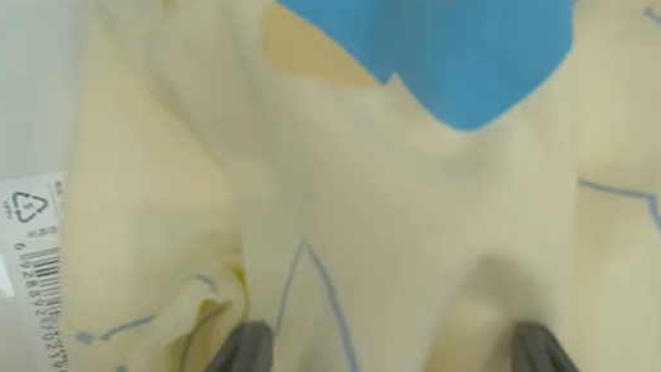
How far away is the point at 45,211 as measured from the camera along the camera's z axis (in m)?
0.185

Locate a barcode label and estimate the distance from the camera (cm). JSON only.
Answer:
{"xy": [35, 253], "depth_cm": 18.5}

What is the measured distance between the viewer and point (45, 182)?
18.5 cm

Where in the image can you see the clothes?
[409, 188]

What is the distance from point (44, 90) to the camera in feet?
0.598

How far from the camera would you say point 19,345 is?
18.5 cm

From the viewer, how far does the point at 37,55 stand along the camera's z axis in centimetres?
18.1
